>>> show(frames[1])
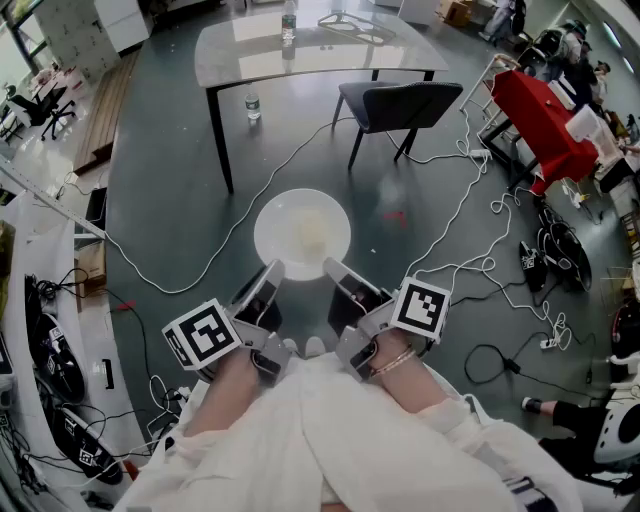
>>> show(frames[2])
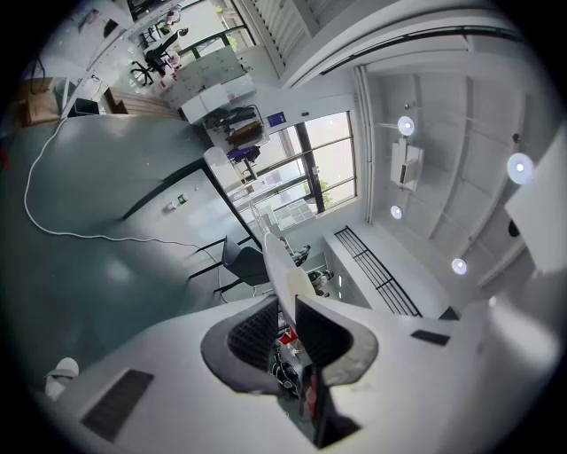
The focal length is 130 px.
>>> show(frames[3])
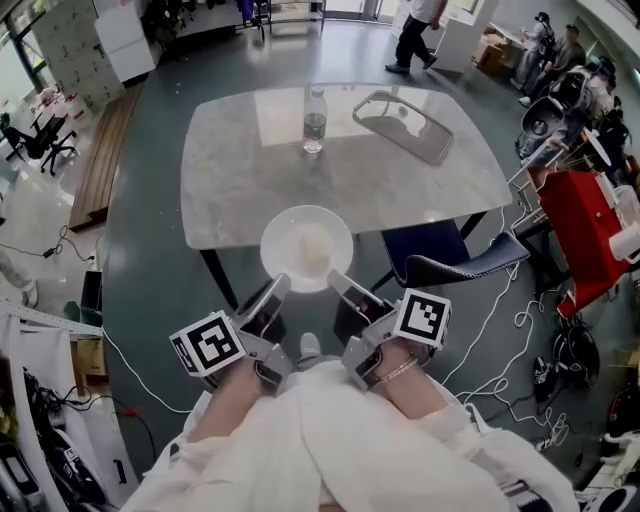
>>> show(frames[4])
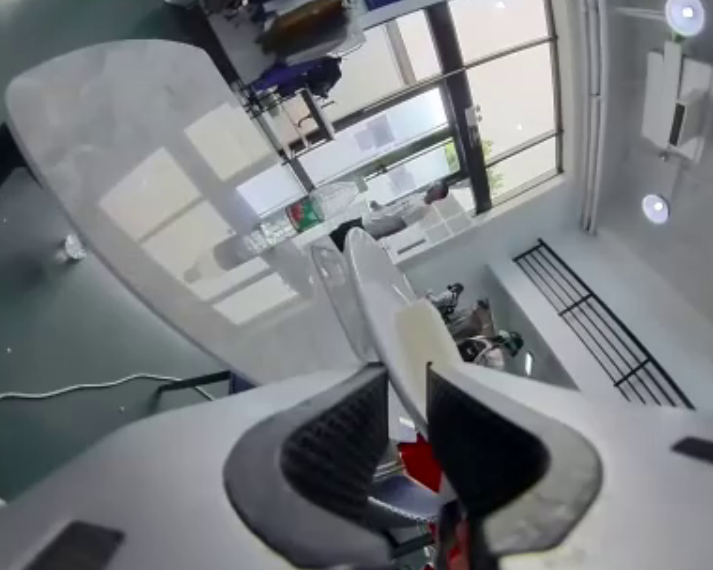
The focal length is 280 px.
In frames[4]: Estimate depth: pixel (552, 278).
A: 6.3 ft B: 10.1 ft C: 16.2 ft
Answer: C: 16.2 ft
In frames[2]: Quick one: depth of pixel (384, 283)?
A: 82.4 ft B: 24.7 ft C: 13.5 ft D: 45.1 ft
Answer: C: 13.5 ft
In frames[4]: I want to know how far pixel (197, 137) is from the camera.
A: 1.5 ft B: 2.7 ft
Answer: A: 1.5 ft
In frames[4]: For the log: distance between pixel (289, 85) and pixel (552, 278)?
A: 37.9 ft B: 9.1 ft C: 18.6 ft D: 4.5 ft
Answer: C: 18.6 ft
